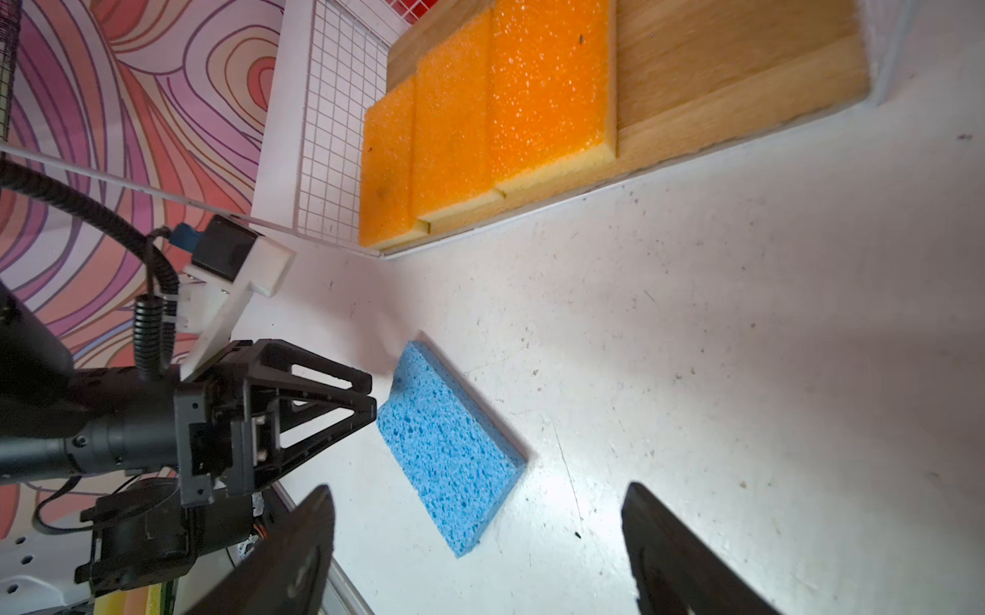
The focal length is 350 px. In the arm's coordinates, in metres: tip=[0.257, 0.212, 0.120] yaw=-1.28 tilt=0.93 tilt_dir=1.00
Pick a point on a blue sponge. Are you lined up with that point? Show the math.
Blue sponge: pixel (459, 462)
Spot straight below the gripper: (609, 442)
Offset right in the picture ≈ -0.091 m
Offset up in the picture ≈ -0.019 m
Picture right, in the arm's axes = (cos(yaw), sin(yaw)) = (cos(-1.28), sin(-1.28)) = (0.287, -0.958)
Picture up, in the arm's axes = (-sin(yaw), cos(yaw)) = (0.958, 0.287)
Move = offset right × picture right + offset up × picture up = -0.091 × (0.287, -0.958) + (-0.019) × (0.958, 0.287) = (-0.044, 0.082) m
New position = tip + move = (0.257, 0.212) + (-0.044, 0.082) = (0.213, 0.294) m
Length of the move = √((-0.044)² + 0.082²) = 0.093 m
Lined up (within 0.02 m)? 0.093 ≥ 0.02, so no
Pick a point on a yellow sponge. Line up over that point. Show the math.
Yellow sponge: pixel (552, 109)
Spot straight below the gripper: (609, 442)
Offset right in the picture ≈ -0.003 m
Offset up in the picture ≈ 0.157 m
Picture right, in the arm's axes = (cos(yaw), sin(yaw)) = (cos(-1.28), sin(-1.28)) = (0.287, -0.958)
Picture up, in the arm's axes = (-sin(yaw), cos(yaw)) = (0.958, 0.287)
Move = offset right × picture right + offset up × picture up = -0.003 × (0.287, -0.958) + 0.157 × (0.958, 0.287) = (0.150, 0.048) m
New position = tip + move = (0.257, 0.212) + (0.150, 0.048) = (0.407, 0.260) m
Length of the move = √(0.150² + 0.048²) = 0.157 m
Lined up to begin with (within 0.02 m)? 0.157 ≥ 0.02, so no
